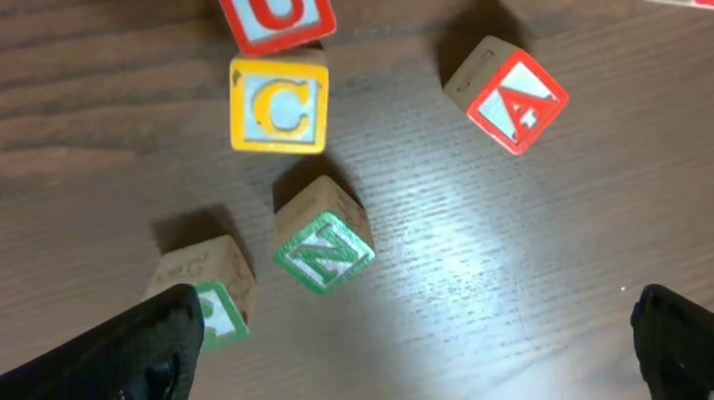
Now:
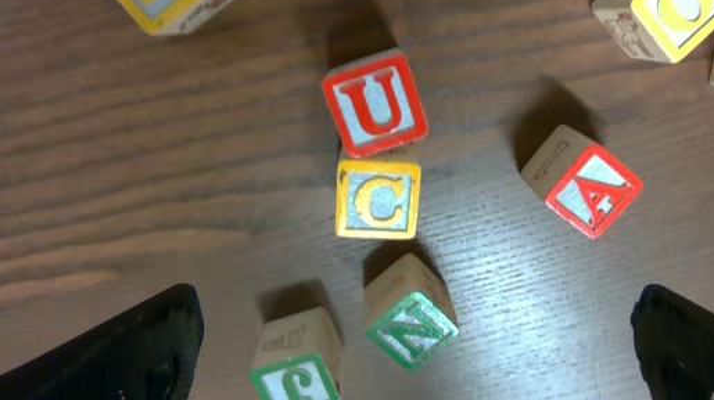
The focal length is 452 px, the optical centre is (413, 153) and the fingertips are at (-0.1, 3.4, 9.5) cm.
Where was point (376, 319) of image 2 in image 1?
[283, 242]
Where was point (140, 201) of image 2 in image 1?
out of view
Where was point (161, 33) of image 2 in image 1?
out of view
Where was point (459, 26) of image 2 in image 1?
out of view
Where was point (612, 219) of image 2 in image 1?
[535, 134]
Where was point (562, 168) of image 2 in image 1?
[485, 77]
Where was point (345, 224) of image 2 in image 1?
[243, 136]
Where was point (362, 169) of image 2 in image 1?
[260, 71]
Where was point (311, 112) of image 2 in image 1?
[203, 9]
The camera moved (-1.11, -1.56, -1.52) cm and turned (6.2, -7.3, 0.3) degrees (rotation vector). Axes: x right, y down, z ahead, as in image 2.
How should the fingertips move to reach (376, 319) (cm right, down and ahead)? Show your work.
Match in image 1: (283, 242)
Lens distortion: small
With the camera's turn undone = (283, 242) rotated by (-6.2, 7.3, -0.3) degrees = (341, 291)
Shift in x = 341 - 376 = -35 px
Pixels from centre = 341 - 413 = -72 px
Depth = (focal length * move right - pixels from centre * move ahead) / shift = (452 * (-1.11) - (-72) * (-1.52)) / (-35) = (-501.72 - 109.44) / (-35) = -611.16 / (-35) = 17.5 cm
Right of the camera = (x - centre x) * depth / focal length = (376 - 413) * 17.5 / 452 = -1.4 cm
Down from the camera = (y - centre y) * depth / focal length = (319 - 153) * 17.5 / 452 = 6.4 cm
From the fingertips = (right, down, depth) - fingertips = (-1.4, 6.4, 17.5) - (-0.1, 3.4, 9.5) = (-1.3, 3.0, 8.0) cm
Would closing now pinch that exact spot? no
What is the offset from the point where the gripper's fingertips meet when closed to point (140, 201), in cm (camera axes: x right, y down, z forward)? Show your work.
Match in image 1: out of view, so can't triangulate
Depth by eye: about 18.7 cm
Right of the camera = (x - centre x) * depth / focal length = (140 - 413) * 18.7 / 452 = -11.3 cm
Down from the camera = (y - centre y) * depth / focal length = (201 - 153) * 18.7 / 452 = 2.0 cm
From the fingertips = (right, down, depth) - fingertips = (-11.3, 2.0, 18.7) - (-0.1, 3.4, 9.5) = (-11.2, -1.4, 9.2) cm
Would closing now pinch that exact spot? no
